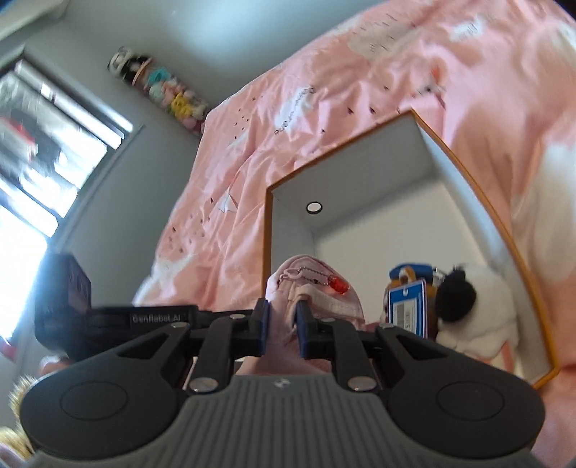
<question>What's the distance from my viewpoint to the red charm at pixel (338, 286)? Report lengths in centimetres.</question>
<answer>The depth is 14.4 centimetres.</answer>
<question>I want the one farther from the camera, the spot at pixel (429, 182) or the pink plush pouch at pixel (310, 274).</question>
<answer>I'd go with the spot at pixel (429, 182).</answer>
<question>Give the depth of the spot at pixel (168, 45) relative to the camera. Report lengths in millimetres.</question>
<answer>The spot at pixel (168, 45) sits about 1514 millimetres away.</answer>
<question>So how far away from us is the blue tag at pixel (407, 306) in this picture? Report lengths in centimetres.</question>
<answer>It's 19.5 centimetres away.</answer>
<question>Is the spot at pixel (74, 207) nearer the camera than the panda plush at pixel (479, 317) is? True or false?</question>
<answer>False.</answer>
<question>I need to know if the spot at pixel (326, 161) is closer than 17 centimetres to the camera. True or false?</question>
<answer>False.</answer>
